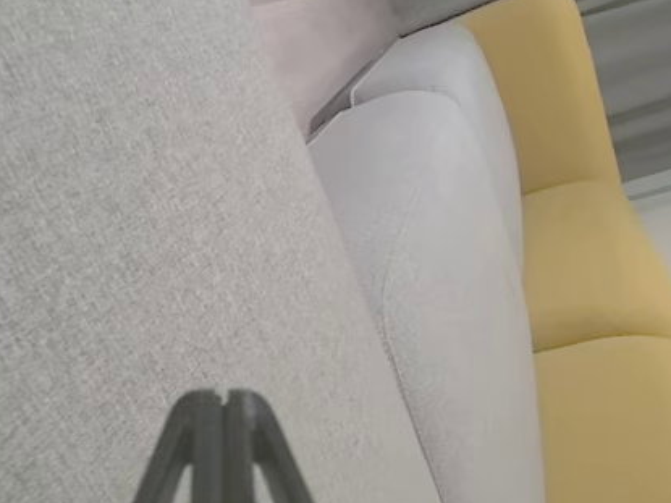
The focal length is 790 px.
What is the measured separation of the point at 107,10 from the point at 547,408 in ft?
4.646

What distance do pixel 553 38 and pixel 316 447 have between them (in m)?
2.659

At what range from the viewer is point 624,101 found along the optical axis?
11.671 ft

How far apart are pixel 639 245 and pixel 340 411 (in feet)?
6.559

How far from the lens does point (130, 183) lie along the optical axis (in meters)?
0.216

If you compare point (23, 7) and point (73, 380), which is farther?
point (23, 7)

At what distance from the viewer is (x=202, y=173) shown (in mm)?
261

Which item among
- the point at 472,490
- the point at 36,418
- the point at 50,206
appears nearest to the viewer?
the point at 36,418

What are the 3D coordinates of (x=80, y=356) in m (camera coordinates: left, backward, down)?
(0.058, -0.174, 0.024)

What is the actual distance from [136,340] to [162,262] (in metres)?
0.030

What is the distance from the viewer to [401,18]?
11.686 feet

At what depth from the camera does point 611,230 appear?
88.89 inches

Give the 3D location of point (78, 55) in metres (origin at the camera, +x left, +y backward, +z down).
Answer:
(0.068, -0.211, -0.052)

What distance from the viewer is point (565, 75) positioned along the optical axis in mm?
2754

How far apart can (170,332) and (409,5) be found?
351.0 cm

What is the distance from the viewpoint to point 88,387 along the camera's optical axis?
0.567 ft

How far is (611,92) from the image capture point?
139.88 inches

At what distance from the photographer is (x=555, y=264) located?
7.003 ft

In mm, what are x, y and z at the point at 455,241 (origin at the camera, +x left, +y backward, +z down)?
(-133, -946, -8)

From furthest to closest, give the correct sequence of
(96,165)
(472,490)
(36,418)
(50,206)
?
1. (472,490)
2. (96,165)
3. (50,206)
4. (36,418)

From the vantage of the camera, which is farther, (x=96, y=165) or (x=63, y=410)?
(x=96, y=165)

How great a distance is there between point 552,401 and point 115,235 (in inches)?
56.97

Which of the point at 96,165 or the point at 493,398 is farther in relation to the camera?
the point at 493,398
